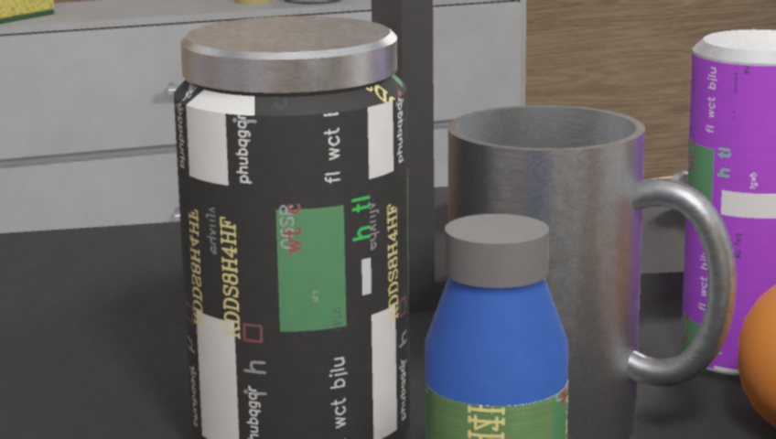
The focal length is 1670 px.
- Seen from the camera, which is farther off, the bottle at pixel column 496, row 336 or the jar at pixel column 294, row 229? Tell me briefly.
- The jar.
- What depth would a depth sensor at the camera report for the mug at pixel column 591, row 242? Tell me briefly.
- 581mm from the camera.
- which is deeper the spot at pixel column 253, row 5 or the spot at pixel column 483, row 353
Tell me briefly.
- The spot at pixel column 253, row 5, by depth.
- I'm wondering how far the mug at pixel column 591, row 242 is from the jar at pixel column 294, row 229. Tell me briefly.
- ~105mm
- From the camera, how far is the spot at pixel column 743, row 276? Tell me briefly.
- The camera is 652mm from the spot at pixel column 743, row 276.
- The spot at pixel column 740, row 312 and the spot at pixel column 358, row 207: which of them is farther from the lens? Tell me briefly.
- The spot at pixel column 740, row 312, I'd say.
